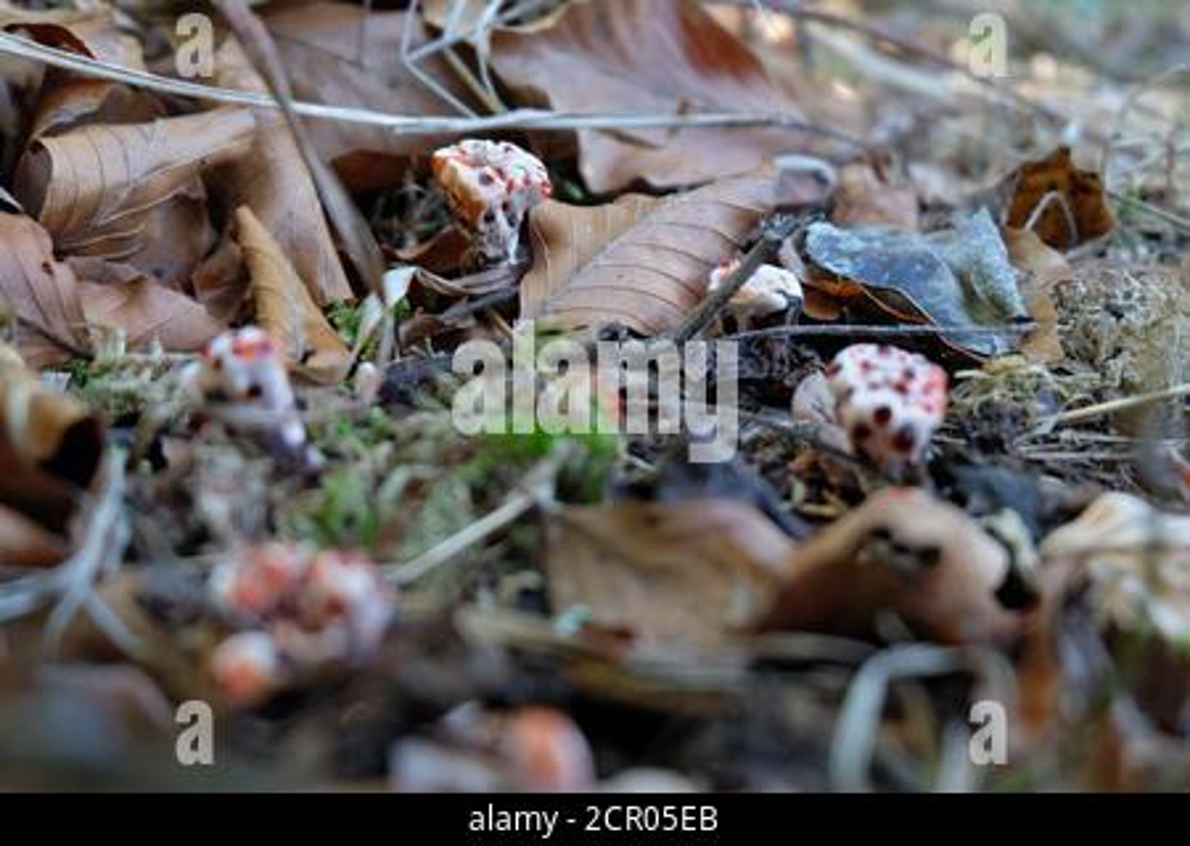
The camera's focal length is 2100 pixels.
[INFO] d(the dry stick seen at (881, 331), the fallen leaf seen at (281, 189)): 14.9cm
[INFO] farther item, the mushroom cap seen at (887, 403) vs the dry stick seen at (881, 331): the dry stick
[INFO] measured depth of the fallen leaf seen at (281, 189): 50.7cm
